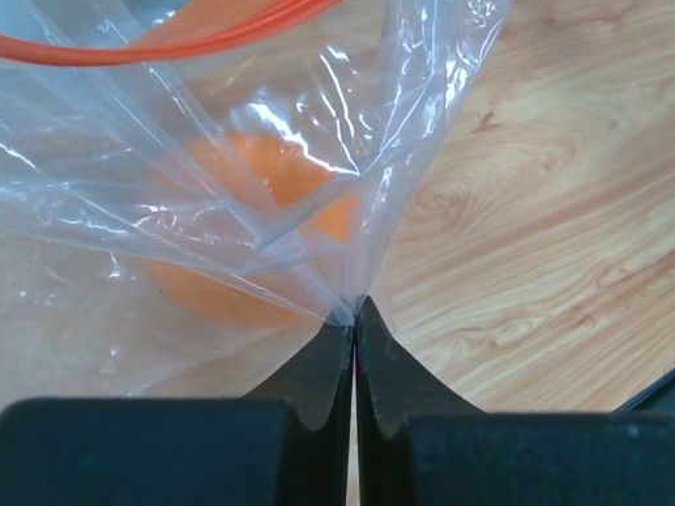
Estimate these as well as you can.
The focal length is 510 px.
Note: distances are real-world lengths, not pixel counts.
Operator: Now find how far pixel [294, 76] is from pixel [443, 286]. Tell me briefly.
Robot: Estimated: 154mm.
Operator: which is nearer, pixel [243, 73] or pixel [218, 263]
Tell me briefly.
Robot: Pixel [218, 263] is closest.
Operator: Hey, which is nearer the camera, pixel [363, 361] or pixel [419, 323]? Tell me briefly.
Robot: Pixel [363, 361].
